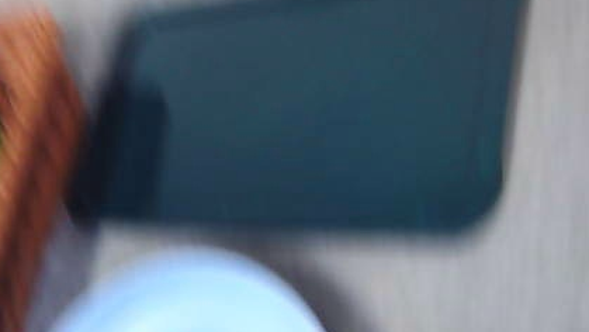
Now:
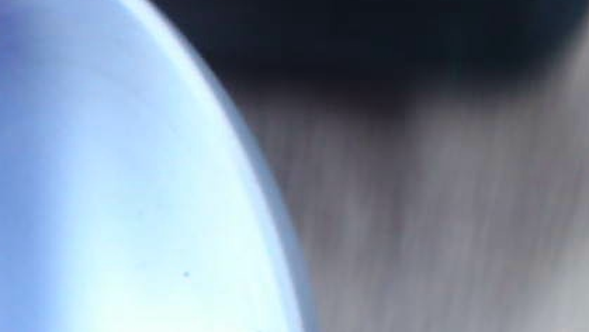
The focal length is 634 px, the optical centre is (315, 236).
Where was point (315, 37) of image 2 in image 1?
[340, 199]
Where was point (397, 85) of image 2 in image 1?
[390, 227]
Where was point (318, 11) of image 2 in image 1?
[343, 184]
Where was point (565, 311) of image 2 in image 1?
out of view
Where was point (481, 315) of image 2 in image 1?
out of view
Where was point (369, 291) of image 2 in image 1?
out of view
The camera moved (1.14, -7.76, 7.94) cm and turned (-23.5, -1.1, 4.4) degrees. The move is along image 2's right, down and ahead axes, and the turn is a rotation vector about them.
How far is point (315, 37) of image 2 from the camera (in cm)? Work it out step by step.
In image 1: (340, 199)
Lens distortion: small
Without the rotation = (340, 199) rotated by (23.5, 1.1, -4.4) degrees = (342, -87)
Parallax in y = -87 - 37 = -124 px
Pixels from centre = -87 - 236 = -323 px
Depth = (focal length * move down - pixels from centre * move ahead) / parallax = (634 * (-7.76) - (-323) * 7.94) / (-124) = (-4919.84 - (-2564.62)) / (-124) = -2355.22 / (-124) = 19.0 cm
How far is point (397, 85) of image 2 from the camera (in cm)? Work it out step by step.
In image 1: (390, 227)
Lens distortion: small
Without the rotation = (390, 227) rotated by (23.5, 1.1, -4.4) degrees = (399, -58)
Parallax in y = -58 - 85 = -143 px
Pixels from centre = -58 - 236 = -294 px
Depth = (focal length * move down - pixels from centre * move ahead) / parallax = (634 * (-7.76) - (-294) * 7.94) / (-143) = (-4919.84 - (-2334.36)) / (-143) = -2585.48 / (-143) = 18.1 cm
